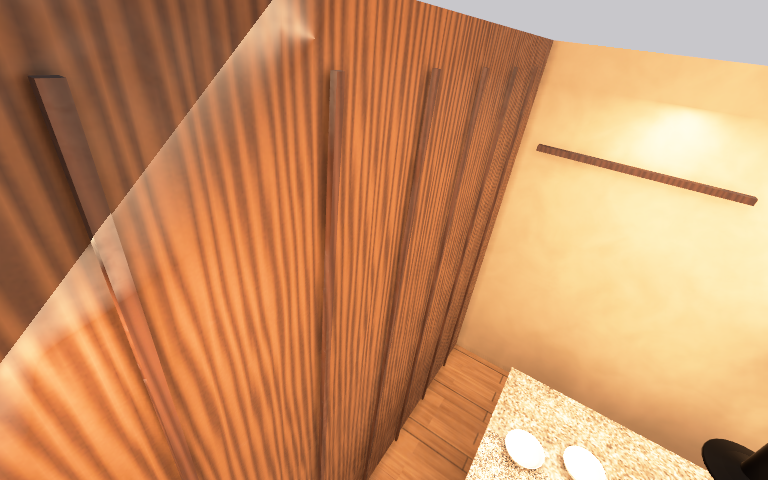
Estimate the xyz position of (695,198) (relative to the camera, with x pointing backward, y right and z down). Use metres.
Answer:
(-2.157, 1.946, -0.259)

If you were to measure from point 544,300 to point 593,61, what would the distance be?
182.7cm

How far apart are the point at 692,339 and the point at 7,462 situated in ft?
11.12

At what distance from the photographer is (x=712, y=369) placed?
8.089 feet

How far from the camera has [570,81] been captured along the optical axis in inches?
89.77

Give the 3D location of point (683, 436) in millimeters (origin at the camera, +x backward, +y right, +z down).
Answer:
(-2759, 2394, 1571)

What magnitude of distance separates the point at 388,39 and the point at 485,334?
10.363 feet

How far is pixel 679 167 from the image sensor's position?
2142mm

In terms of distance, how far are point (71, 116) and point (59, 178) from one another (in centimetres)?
8.4

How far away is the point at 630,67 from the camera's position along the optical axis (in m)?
2.09

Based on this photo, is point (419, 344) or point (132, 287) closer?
point (132, 287)

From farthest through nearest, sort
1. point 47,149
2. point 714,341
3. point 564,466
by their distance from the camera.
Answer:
point 714,341 > point 564,466 > point 47,149

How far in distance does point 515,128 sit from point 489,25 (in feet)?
3.37

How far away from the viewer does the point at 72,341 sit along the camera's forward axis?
18.86 inches

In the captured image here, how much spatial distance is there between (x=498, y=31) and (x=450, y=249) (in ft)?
3.61

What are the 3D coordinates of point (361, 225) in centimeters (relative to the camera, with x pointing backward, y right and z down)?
(-103.7, -6.8, -4.4)

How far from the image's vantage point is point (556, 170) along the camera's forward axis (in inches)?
99.60

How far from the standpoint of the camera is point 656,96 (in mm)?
2076

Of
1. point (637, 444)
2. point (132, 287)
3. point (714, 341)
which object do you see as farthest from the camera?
point (714, 341)

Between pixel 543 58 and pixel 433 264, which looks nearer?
pixel 433 264

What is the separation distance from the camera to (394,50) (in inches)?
33.48

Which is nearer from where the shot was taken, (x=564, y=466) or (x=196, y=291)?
(x=196, y=291)

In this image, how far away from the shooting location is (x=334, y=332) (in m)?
1.15
